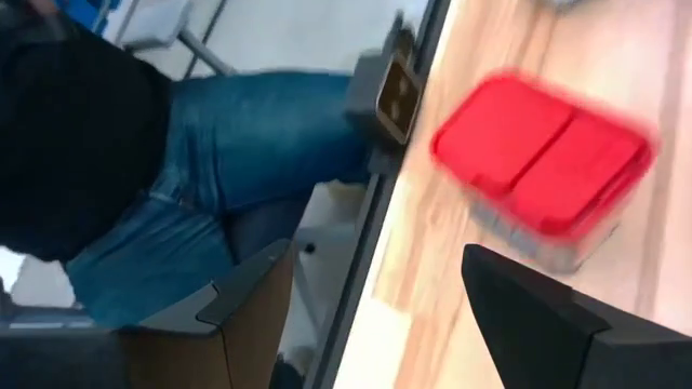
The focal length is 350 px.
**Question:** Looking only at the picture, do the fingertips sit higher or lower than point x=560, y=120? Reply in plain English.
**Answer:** The fingertips are lower in the picture.

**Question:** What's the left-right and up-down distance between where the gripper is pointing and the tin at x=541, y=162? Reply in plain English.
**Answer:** Depth aside, aligning with the tin at x=541, y=162 needs a move of 55 mm to the right and 25 mm up.

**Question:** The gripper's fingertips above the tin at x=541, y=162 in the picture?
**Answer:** No.

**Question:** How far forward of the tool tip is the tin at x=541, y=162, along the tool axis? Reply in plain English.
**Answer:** Along the tool axis, the tin at x=541, y=162 sits beyond the tool tip by 20 mm.

